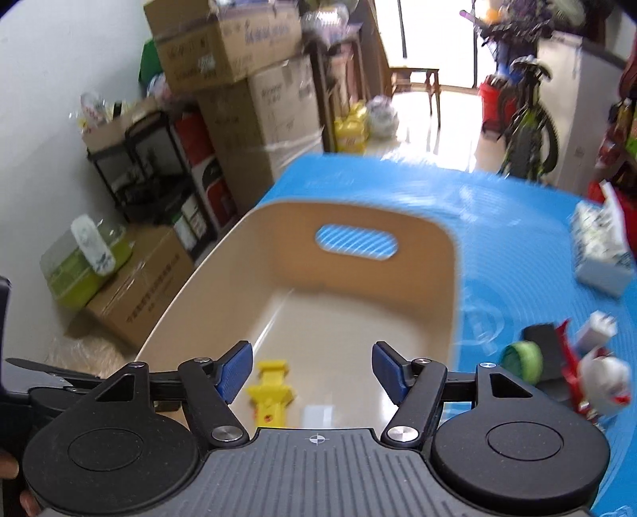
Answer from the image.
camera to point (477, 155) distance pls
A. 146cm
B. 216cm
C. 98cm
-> A. 146cm
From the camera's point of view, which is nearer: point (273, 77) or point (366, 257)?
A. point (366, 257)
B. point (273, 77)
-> A. point (366, 257)
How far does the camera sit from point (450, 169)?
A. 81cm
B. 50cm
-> B. 50cm
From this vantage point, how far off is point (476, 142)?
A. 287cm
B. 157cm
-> B. 157cm
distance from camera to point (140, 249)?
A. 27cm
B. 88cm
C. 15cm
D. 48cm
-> B. 88cm
